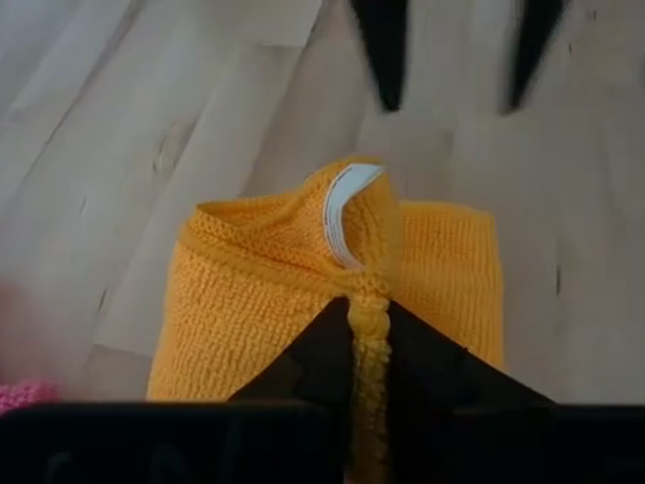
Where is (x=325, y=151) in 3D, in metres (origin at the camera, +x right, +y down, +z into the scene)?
(0.002, -0.045, 0.216)

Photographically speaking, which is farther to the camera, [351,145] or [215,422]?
[351,145]

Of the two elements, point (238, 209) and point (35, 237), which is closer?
point (238, 209)

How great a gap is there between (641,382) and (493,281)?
0.074 m

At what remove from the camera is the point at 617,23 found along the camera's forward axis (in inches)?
8.73

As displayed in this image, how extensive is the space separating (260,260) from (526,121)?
0.158 meters

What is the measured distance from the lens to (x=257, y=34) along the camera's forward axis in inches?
10.51

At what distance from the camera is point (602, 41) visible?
21.9cm

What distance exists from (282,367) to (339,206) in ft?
0.159

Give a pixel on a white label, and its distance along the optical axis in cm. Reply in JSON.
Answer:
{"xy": [335, 213], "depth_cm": 10.6}

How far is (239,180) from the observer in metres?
0.217

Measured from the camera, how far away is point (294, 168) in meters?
0.215

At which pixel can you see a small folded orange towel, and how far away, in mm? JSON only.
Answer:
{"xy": [300, 296], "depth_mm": 107}

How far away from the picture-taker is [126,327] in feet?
0.623

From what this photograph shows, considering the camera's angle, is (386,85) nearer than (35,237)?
Yes

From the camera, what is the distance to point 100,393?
0.583 feet

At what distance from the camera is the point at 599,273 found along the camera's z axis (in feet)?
0.545

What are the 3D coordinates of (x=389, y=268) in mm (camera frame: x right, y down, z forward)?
(16, 6, 107)

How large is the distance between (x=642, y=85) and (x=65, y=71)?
13.04 inches
